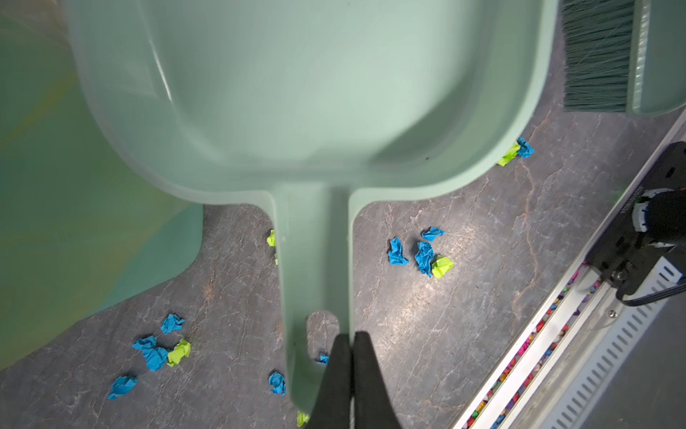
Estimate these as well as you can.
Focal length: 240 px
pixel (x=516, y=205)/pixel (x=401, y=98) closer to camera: Pixel (x=401, y=98).
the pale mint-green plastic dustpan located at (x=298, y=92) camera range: 102 mm.
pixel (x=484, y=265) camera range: 317 mm.
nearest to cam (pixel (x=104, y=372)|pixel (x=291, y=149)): Pixel (x=291, y=149).
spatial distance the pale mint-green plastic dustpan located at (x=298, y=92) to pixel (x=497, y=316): 354 mm.
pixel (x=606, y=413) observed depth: 320 mm.
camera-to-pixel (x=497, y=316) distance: 317 mm.
